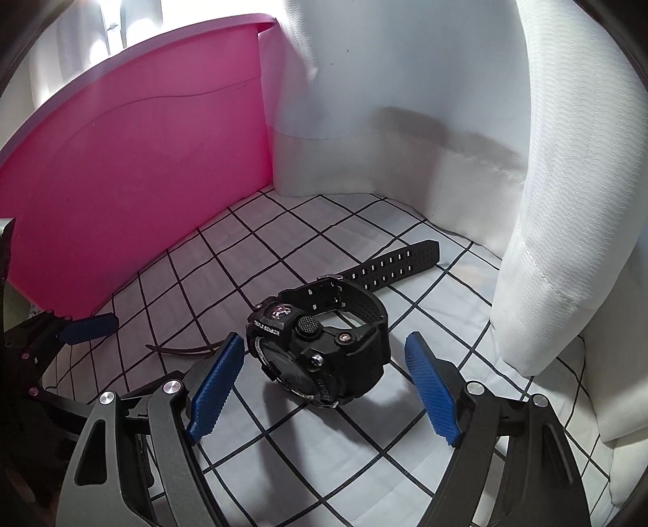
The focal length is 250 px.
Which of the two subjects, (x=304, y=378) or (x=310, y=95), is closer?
(x=304, y=378)

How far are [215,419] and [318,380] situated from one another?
4.2cm

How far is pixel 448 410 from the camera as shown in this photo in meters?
0.065

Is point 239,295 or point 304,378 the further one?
point 239,295

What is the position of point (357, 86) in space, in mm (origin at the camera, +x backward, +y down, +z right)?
(-151, -149, 25)

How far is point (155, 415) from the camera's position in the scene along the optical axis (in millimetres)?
53

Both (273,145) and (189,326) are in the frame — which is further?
(273,145)

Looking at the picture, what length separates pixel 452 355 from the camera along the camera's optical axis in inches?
4.98

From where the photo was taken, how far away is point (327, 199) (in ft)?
0.767

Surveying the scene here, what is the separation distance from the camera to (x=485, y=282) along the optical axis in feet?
0.510

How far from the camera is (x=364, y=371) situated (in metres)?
0.091

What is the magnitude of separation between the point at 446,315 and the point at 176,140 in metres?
0.239

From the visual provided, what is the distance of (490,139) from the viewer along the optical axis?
124 millimetres

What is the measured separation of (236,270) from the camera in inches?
7.31

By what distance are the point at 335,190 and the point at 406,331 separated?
0.511ft

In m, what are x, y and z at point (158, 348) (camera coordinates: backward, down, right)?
(-0.145, 0.051, -0.121)

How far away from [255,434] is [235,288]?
0.339 feet
